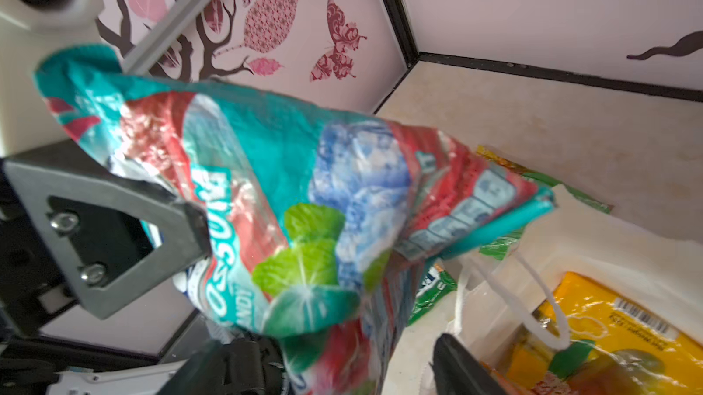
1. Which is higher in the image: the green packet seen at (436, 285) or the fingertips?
The green packet seen at (436, 285) is higher in the image.
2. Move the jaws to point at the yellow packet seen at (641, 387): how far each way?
That's 30.9 centimeters right and 20.8 centimeters down.
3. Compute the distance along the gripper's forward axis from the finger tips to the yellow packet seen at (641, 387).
The yellow packet seen at (641, 387) is 10.8 centimeters ahead.
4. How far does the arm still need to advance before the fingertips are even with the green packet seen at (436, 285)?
27.1 centimeters ahead.
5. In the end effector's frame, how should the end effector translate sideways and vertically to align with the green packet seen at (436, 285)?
To center the green packet seen at (436, 285) on the tool axis, the gripper moves 17.1 centimeters right and 24.4 centimeters down.
